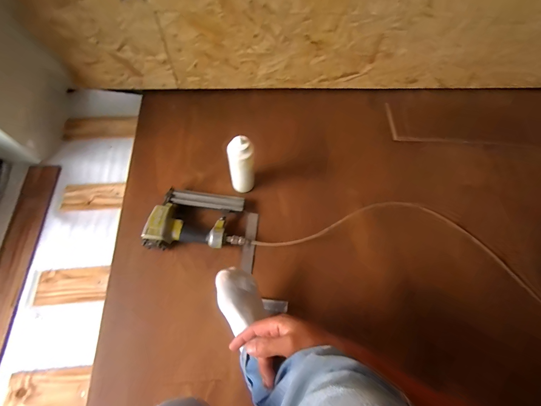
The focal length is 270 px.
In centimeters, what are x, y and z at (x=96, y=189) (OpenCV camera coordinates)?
(-49.9, -3.9, 76.1)

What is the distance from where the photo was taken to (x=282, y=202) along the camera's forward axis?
0.773 metres

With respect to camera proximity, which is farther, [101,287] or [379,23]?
[379,23]

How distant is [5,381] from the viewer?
570 millimetres

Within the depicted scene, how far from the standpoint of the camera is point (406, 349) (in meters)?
0.683

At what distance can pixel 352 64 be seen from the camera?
826 millimetres

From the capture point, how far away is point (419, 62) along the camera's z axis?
84.5cm

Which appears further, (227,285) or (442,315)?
(442,315)

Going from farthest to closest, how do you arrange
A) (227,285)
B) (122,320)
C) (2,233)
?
(2,233) > (122,320) > (227,285)

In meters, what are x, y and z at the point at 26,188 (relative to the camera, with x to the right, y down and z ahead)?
(-0.667, -0.039, 0.727)

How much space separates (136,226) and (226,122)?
428mm

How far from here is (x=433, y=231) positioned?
0.730 m

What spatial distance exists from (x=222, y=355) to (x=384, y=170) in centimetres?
64.5

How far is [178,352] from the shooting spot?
59.8cm

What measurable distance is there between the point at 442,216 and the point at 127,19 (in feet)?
3.171

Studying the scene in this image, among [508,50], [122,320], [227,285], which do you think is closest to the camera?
[227,285]

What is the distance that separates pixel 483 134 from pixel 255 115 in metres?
0.755

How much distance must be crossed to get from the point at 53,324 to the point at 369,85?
1128mm

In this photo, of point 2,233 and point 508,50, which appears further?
point 508,50

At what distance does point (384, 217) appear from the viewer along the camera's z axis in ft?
2.534

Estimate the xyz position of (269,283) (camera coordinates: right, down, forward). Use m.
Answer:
(-0.002, 0.225, 0.743)

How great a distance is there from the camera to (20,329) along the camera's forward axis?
60.9cm

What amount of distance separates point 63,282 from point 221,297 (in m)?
0.437
